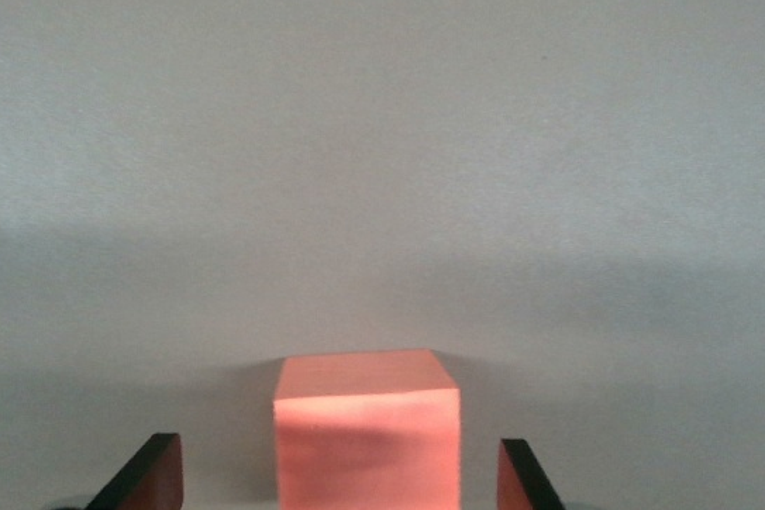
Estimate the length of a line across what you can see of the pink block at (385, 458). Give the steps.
Actual size ≈ 5.9 cm
Edges: (278, 463), (458, 455)
Size in pixels = √((458 - 278)² + (463 - 455)²) = 180 px
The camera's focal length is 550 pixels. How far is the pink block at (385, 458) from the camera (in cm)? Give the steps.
Depth = focal length × actual size / size in pixels = 550 × 5.9 / 180 = 18.0 cm
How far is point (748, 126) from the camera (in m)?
0.243
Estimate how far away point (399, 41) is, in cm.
23.0
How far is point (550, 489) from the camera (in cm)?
12.2
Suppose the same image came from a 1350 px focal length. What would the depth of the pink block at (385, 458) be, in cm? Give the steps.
Depth = focal length × actual size / size in pixels = 1350 × 5.9 / 180 = 44.3 cm
